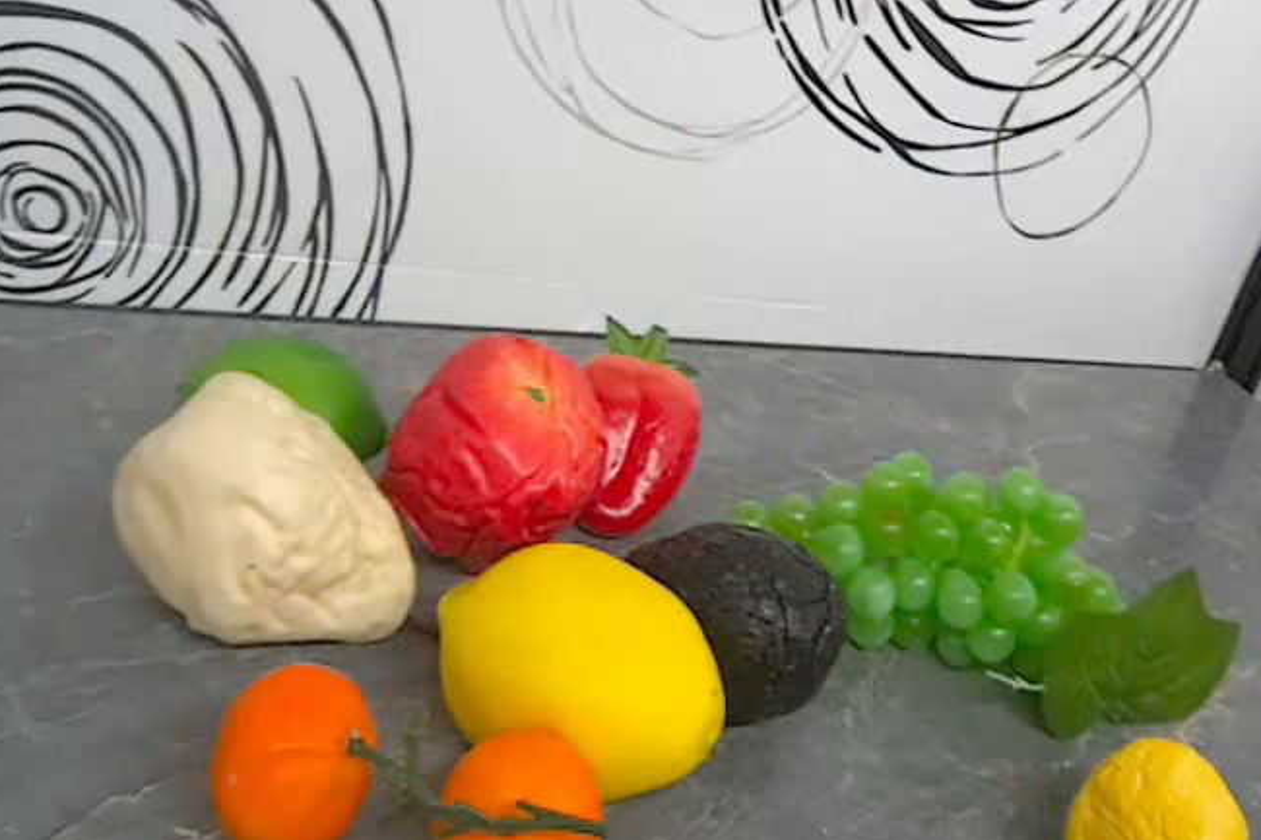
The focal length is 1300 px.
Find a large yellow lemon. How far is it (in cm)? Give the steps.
Pixel: (575, 652)
Edge pixels: (440, 606), (723, 723)
Span in the image = √((723 − 440)² + (723 − 606)²) = 306 px
True span ≈ 8.7 cm
Distance = focal length × true span / span in the image = 1300 × 8.7 / 306 = 37.0 cm
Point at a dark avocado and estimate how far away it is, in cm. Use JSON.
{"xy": [755, 588], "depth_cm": 41.1}
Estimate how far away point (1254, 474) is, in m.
0.775
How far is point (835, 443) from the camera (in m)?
0.634
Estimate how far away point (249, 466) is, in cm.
37.1
